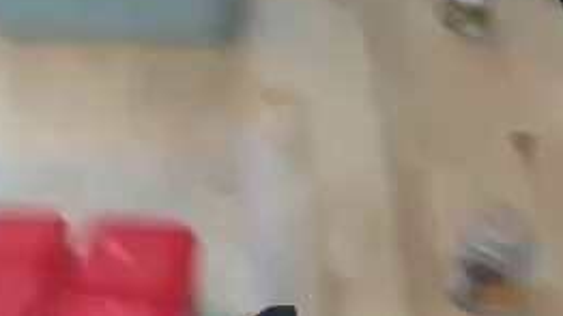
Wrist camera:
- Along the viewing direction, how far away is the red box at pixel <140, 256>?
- 0.275 metres.
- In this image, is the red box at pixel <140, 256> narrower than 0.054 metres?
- Yes.
